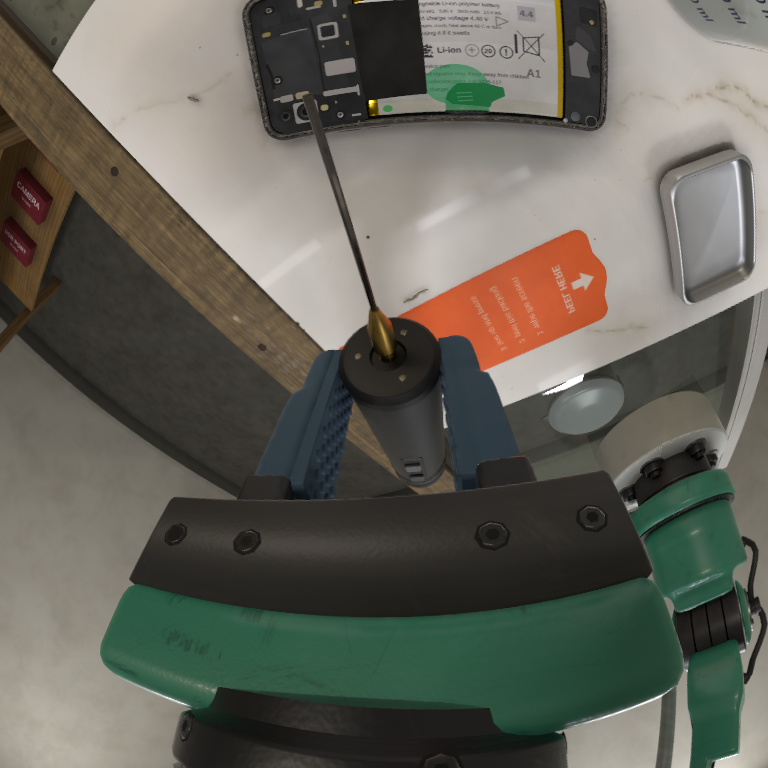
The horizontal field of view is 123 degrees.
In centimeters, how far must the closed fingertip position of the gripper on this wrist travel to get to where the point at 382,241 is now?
8.5

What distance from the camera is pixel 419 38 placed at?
0.310 ft

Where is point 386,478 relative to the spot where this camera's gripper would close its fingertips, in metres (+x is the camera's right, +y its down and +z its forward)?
(0.010, 0.538, 1.844)

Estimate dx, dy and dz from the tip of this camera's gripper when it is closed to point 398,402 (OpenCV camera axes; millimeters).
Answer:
(0, 11, -23)

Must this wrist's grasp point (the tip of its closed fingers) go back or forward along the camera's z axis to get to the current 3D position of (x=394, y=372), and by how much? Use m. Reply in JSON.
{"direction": "back", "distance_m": 0.020}

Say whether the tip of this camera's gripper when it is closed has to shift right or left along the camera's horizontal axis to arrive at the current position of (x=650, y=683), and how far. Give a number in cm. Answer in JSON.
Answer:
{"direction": "right", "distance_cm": 2.4}

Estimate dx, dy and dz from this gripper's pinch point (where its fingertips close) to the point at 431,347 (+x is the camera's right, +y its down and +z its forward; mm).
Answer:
(10, -4, -18)

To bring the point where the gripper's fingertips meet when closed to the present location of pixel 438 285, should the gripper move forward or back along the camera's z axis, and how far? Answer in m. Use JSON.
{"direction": "forward", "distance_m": 0.070}

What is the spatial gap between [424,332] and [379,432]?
40mm

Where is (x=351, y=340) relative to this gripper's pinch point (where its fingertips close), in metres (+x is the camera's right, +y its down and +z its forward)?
(-0.014, -0.007, -0.012)

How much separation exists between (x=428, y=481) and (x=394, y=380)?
11.0 centimetres

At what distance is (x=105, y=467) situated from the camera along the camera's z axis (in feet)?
4.79

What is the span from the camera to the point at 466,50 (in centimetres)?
9.7

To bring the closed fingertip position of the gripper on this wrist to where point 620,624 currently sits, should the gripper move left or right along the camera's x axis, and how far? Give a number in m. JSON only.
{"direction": "right", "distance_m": 0.022}

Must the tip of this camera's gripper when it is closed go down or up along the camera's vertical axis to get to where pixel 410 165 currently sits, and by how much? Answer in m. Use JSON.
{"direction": "up", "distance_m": 0.095}

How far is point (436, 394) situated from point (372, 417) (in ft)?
0.07

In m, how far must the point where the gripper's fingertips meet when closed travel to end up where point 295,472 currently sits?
0.06

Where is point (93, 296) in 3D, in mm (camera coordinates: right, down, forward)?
(-1218, -367, 1120)

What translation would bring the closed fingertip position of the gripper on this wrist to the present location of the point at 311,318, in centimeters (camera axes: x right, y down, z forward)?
(-4.8, -3.3, 9.0)

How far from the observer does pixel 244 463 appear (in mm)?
1956
